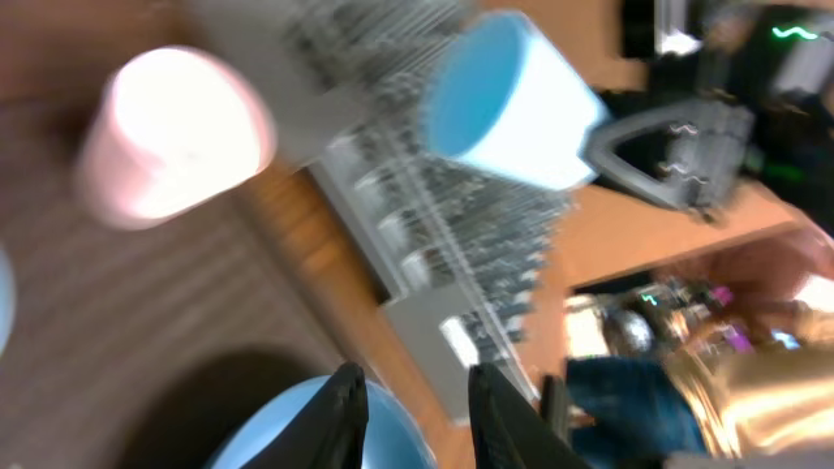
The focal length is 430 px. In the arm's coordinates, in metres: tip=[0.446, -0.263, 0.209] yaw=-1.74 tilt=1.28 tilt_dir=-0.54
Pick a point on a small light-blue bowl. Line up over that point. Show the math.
Small light-blue bowl: pixel (398, 450)
Going straight down, the gripper lands at: (77, 467)
Error right in the image ≈ 0.190 m
Error up in the image ≈ 0.032 m
Image right, in the arm's axes = (cos(yaw), sin(yaw)) = (cos(-1.74), sin(-1.74)) = (-0.168, -0.986)
Image up, in the arm's axes = (-sin(yaw), cos(yaw)) = (0.986, -0.168)
Move = error right · image right + error up · image up = 0.190 · (-0.168, -0.986) + 0.032 · (0.986, -0.168) = (0.000, -0.193) m
Goal = tip + move = (0.446, -0.263) + (0.000, -0.193) = (0.446, -0.456) m
Length of the move = √(0.000² + (-0.193)²) = 0.193 m
Lined up before the move (within 0.02 m)? 0.193 ≥ 0.02, so no
